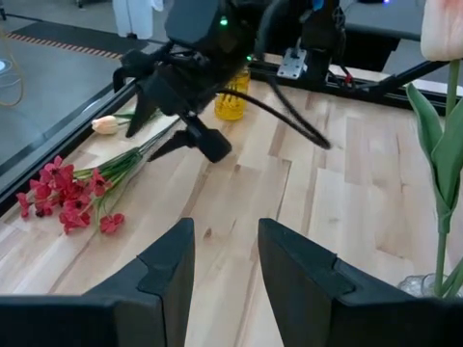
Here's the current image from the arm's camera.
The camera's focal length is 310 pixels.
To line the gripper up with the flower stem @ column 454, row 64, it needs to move 15 cm to the right.
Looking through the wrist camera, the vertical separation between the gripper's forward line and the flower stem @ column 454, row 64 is 6 cm up.
